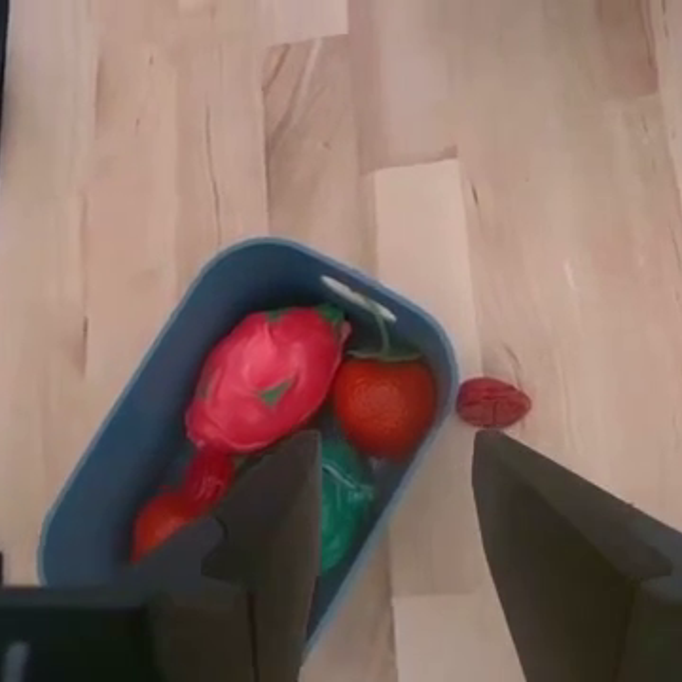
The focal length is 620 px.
Question: How far would the fingers have to move in a straight line to touch the small red toy at (493, 404)? Roughly is fine.
Answer: 0.15 meters

Question: How far would the fingers have to move in a straight line to touch the blue container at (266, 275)? Roughly is fine.
Answer: 0.15 meters

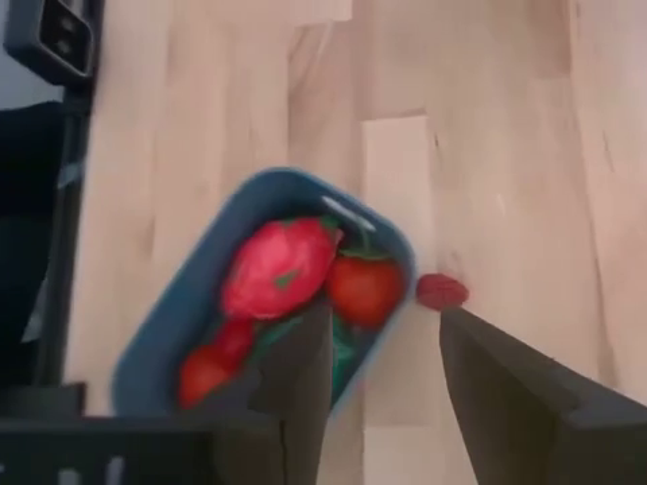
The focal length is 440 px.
Question: How far would the fingers have to move in a straight line to touch the blue container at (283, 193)? Roughly is fine.
Answer: 0.15 meters

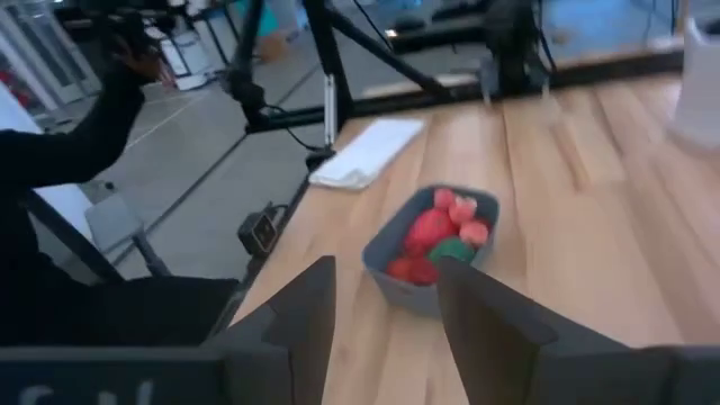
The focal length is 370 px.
Question: How far would the fingers have to move in a straight line to touch the blue container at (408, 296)? Roughly is fine.
Answer: 0.27 meters

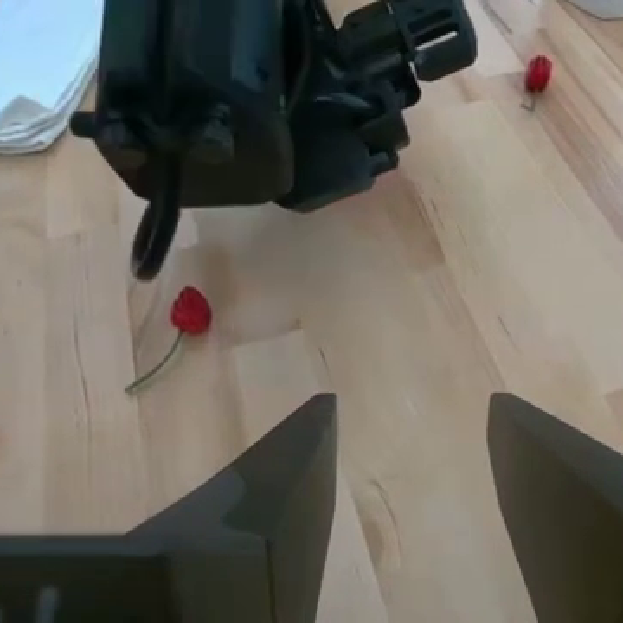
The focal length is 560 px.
Question: How far would the fingers have to move in a straight line to touch the stem at (139, 383)? Roughly is fine.
Answer: 0.23 meters

